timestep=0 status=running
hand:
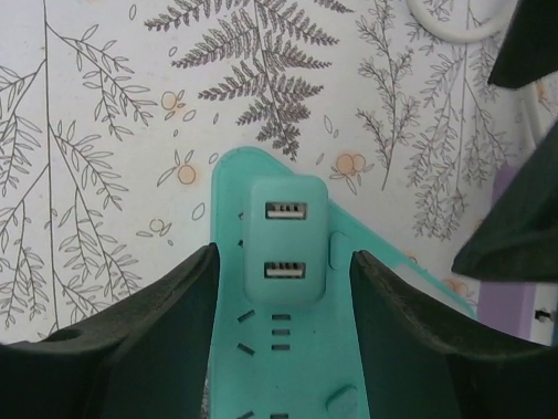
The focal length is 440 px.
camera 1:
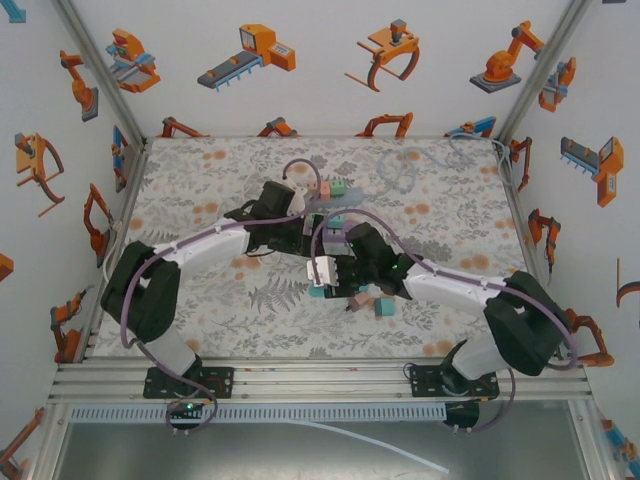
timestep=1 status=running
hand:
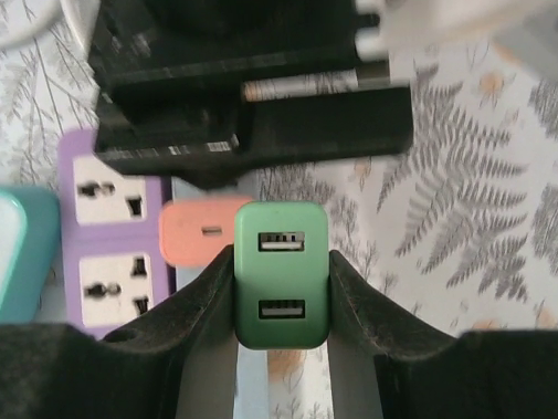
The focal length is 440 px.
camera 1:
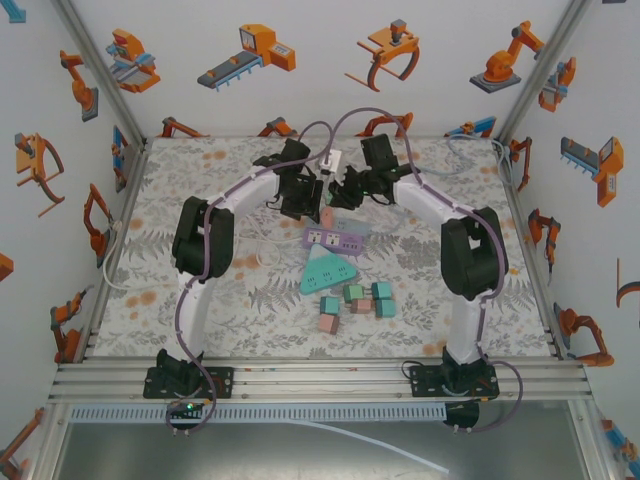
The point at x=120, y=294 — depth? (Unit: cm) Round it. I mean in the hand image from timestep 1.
21

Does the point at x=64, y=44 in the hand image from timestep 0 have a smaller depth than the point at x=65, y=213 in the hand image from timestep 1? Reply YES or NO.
YES

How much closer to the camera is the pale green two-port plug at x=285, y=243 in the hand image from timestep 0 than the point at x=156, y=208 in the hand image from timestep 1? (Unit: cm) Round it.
6

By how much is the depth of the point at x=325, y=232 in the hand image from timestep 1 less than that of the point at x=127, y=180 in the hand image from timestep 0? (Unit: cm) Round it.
8

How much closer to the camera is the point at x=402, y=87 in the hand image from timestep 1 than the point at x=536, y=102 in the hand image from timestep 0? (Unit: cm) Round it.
13

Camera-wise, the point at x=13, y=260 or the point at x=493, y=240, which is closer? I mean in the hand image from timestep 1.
point at x=13, y=260

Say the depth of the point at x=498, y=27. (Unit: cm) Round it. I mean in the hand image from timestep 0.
24

